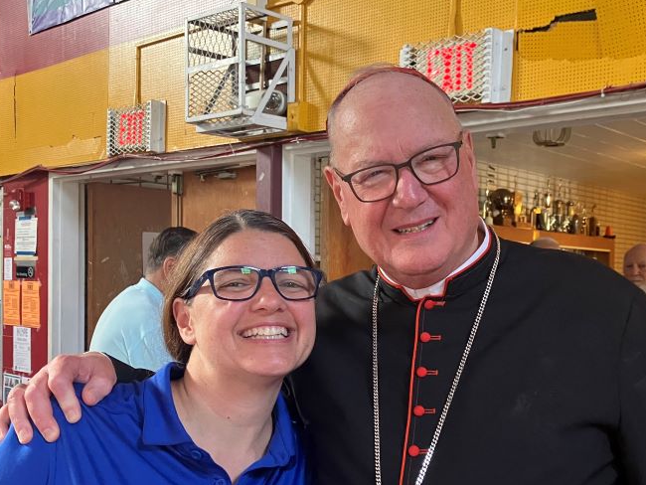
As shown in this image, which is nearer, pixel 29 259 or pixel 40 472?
pixel 40 472

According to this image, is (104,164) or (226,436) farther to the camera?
(104,164)

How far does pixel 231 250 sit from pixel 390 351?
0.41m

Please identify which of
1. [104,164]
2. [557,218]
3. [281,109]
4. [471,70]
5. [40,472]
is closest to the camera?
[40,472]

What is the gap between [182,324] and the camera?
5.15 feet

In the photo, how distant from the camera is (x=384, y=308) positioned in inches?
67.8

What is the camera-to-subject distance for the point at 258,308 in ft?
4.76

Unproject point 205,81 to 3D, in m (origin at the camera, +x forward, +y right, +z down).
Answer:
(3.93, -0.58, -0.78)

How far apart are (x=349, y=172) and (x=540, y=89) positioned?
161 cm

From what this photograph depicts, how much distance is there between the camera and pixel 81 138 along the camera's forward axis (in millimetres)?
5067

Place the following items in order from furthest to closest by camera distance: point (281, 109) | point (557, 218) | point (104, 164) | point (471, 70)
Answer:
point (557, 218)
point (104, 164)
point (281, 109)
point (471, 70)

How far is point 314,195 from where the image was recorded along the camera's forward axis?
3.99 metres

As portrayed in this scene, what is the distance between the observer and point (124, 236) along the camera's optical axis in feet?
18.5

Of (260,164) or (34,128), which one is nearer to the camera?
(260,164)

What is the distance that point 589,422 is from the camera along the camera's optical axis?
1.42 metres

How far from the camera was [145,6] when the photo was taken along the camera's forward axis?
184 inches

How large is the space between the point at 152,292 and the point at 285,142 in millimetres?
965

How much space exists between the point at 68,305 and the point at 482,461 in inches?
173

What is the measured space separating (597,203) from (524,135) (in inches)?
152

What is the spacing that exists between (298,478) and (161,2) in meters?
3.61

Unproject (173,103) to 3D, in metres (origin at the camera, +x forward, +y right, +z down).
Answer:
(4.45, -0.83, -0.77)

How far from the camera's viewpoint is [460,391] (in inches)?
60.1

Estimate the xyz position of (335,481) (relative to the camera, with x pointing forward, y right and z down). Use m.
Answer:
(1.54, 0.02, 0.48)
